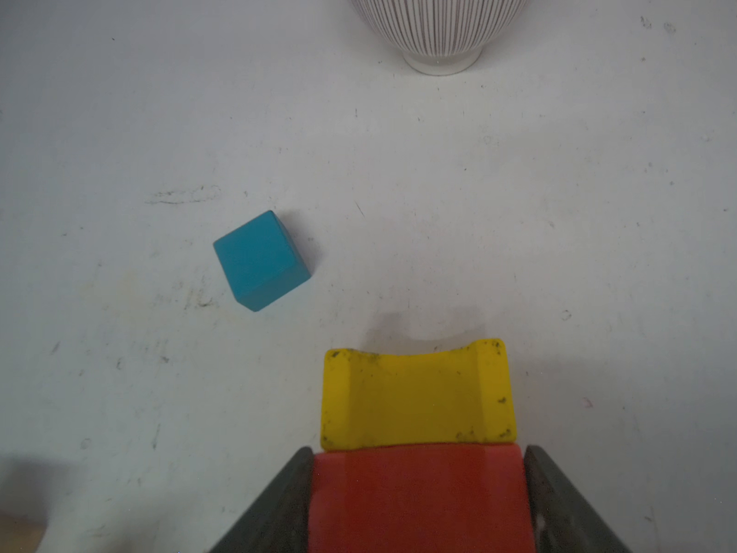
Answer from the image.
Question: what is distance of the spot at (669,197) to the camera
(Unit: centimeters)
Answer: Approx. 12.2 centimeters

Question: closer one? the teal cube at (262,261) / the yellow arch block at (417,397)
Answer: The yellow arch block

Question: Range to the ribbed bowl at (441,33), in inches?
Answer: Approx. 5.2 inches

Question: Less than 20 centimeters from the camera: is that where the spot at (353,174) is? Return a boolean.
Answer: True

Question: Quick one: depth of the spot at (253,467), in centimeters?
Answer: Approx. 12.1 centimeters

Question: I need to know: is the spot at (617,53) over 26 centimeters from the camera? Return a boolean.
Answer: False

